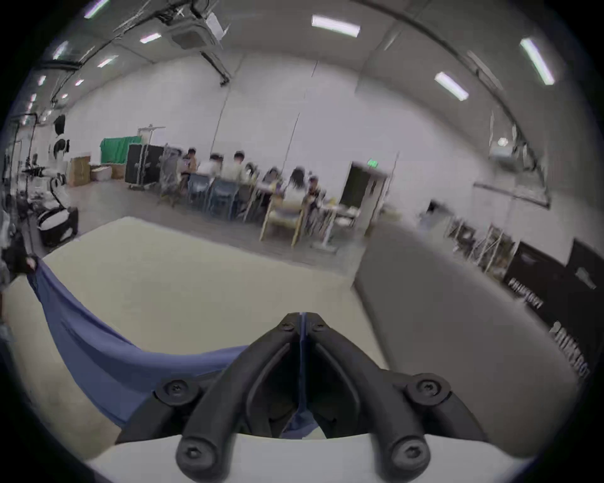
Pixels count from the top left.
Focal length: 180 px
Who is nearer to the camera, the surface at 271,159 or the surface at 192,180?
That would be the surface at 192,180.
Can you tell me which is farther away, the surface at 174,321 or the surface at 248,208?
The surface at 248,208, it's more distant.
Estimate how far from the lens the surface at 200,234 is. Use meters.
Estimated at 2.44 m.
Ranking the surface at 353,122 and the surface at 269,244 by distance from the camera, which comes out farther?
The farther one is the surface at 353,122.
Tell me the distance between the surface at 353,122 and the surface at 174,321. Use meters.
They're about 6.46 m apart.
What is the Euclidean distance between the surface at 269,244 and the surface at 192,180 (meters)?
That's roughly 1.91 m.
